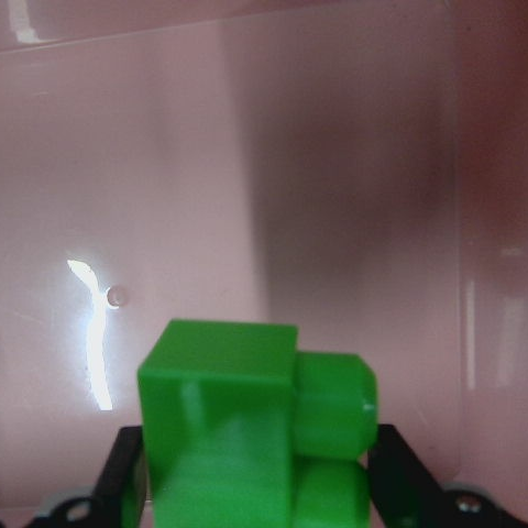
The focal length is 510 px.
From the end effector fingertips to the green block at (x=243, y=409) it is 3.7 cm.
